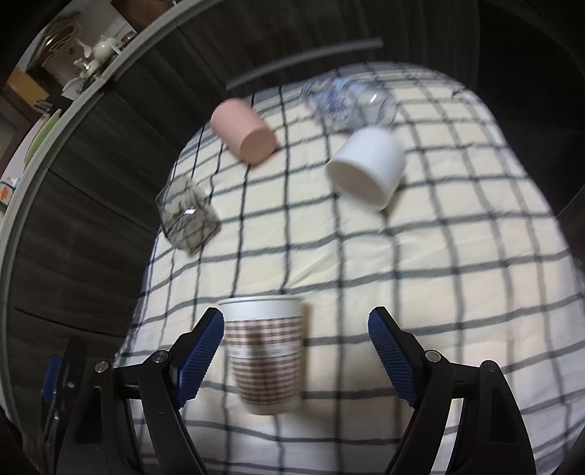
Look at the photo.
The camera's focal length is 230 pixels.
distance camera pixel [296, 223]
24.7 centimeters
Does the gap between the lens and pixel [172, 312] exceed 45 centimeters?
no
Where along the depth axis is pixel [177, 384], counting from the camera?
6.2 centimeters
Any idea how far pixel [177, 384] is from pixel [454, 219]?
25.0 centimeters
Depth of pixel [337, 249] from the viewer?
21.8 centimeters
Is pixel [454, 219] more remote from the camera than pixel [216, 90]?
no
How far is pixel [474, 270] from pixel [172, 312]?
35.4 centimeters
